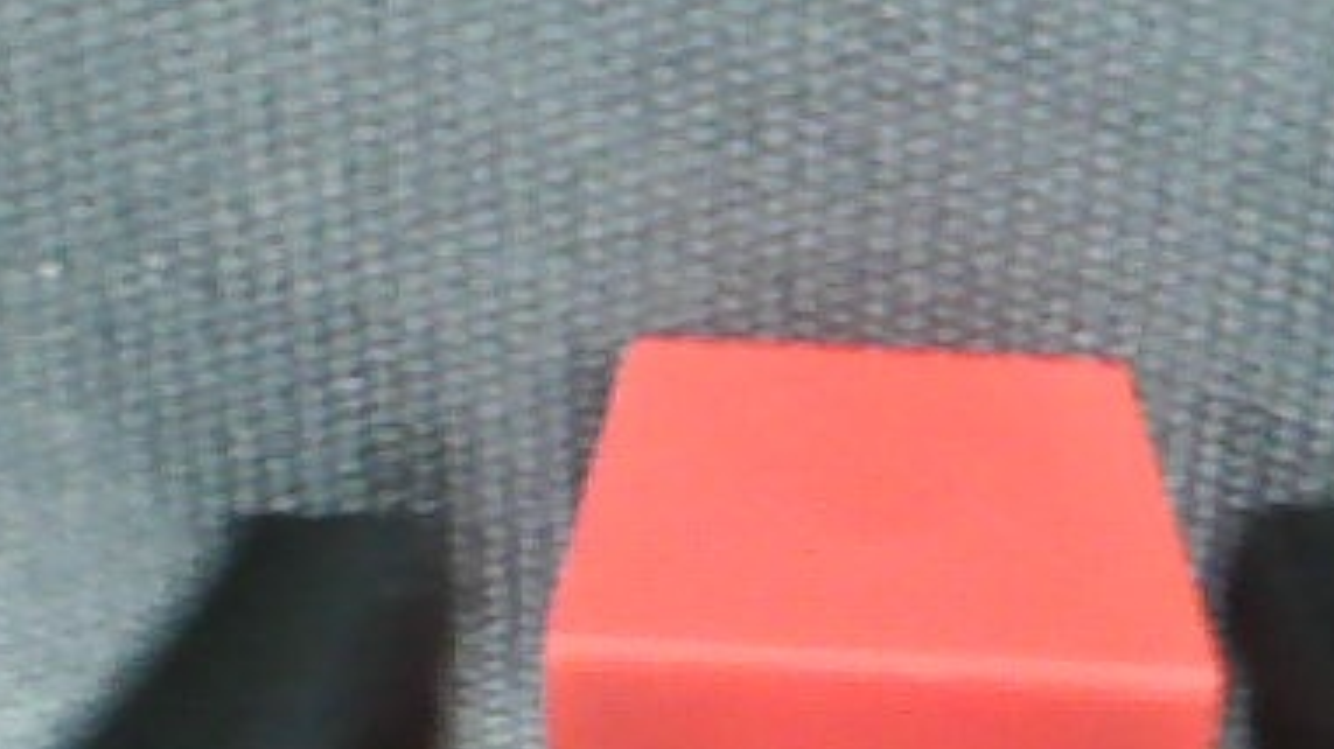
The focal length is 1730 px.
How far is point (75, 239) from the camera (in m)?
0.105
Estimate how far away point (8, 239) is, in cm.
10.5
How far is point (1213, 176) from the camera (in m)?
0.103
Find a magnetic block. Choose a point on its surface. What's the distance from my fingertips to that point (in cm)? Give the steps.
Where the fingertips would meet: pixel (826, 587), depth ≈ 12.0 cm
Magnetic block: pixel (884, 670), depth ≈ 8.2 cm
Ahead = object depth - fingertip depth = 8.2 - 12.0 = -3.8 cm
Right of the fingertips ≈ 0.3 cm
Down from the fingertips ≈ -0.6 cm
Straight-line distance = √(ahead² + right² + down²) = √((-3.8)² + 0.3² + (-0.6)²) = 3.9 cm
